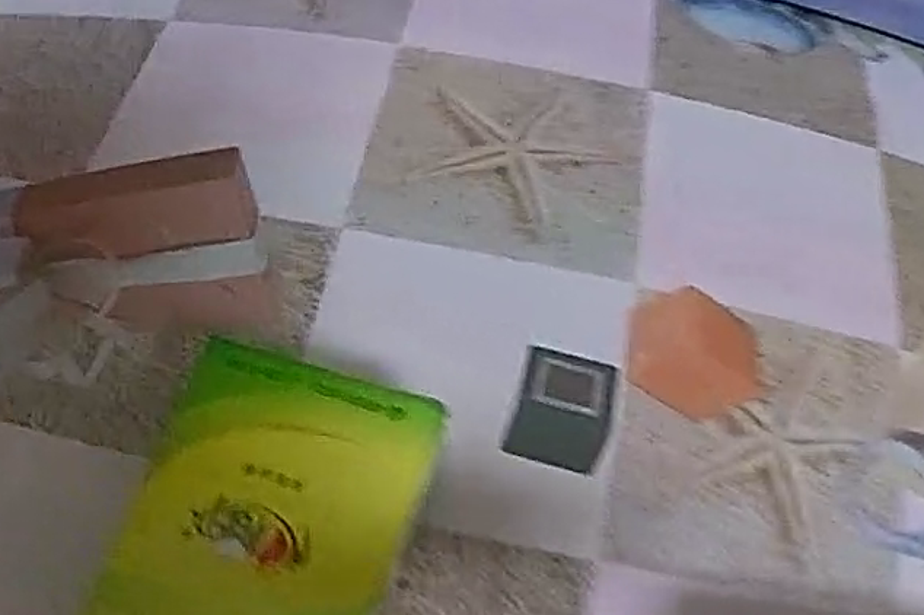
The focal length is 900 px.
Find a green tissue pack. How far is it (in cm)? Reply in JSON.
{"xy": [239, 589], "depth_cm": 14.6}
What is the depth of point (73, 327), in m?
0.200
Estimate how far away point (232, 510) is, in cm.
15.3
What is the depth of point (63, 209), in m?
0.215
